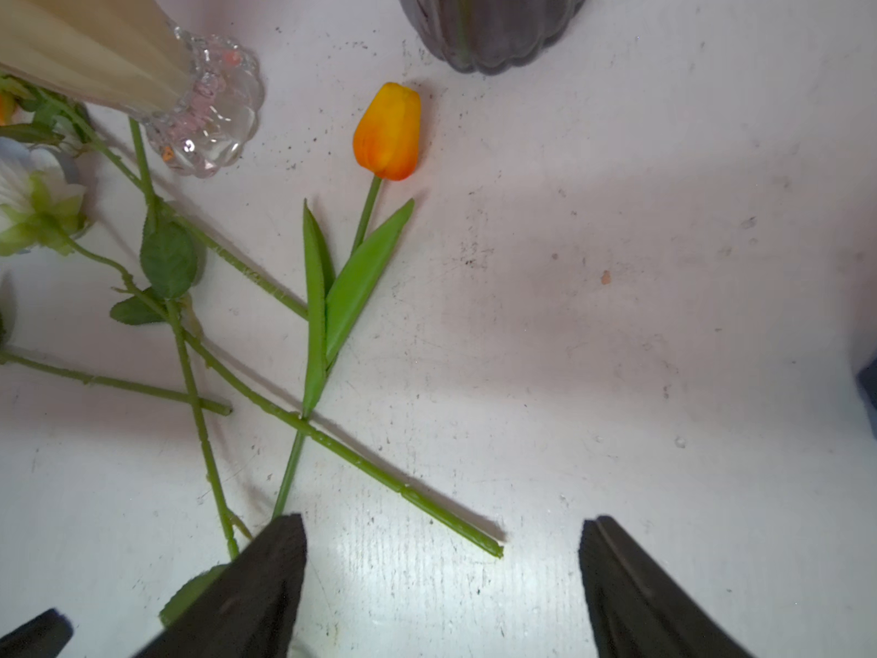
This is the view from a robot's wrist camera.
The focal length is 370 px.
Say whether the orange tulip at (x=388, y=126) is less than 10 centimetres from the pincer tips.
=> No
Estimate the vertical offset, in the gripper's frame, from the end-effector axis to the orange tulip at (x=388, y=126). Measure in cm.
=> For the arm to point straight at the orange tulip at (x=388, y=126), its up/down shift in the gripper's own frame is 9 centimetres up.
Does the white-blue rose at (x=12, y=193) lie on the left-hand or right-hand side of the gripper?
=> The white-blue rose at (x=12, y=193) is positioned to the gripper's left.
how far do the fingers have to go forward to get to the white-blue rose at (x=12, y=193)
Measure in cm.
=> Measured along the approach axis, the fingertips are short of the white-blue rose at (x=12, y=193) by 19 centimetres.
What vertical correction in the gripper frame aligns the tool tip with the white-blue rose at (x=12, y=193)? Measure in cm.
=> The gripper's vertical error to the white-blue rose at (x=12, y=193), expressed in its own frame, is 5 centimetres up.
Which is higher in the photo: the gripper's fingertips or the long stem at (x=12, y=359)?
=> In the photo, the long stem at (x=12, y=359) appears higher than the gripper's fingertips.
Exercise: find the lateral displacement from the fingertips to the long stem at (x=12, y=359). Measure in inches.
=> The left-right offset of the long stem at (x=12, y=359) with respect to the end effector is 14 inches to the left.
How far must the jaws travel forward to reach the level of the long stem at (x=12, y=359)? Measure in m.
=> Moving straight along its axis, the tool tip reaches the level of the long stem at (x=12, y=359) after 0.19 metres.
